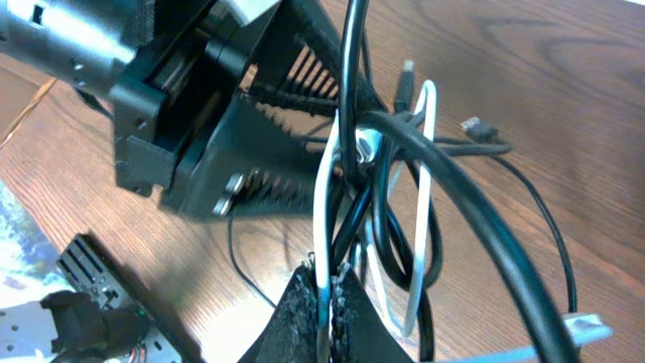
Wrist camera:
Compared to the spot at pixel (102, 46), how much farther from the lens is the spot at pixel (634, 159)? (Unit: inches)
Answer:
About 10.6 inches
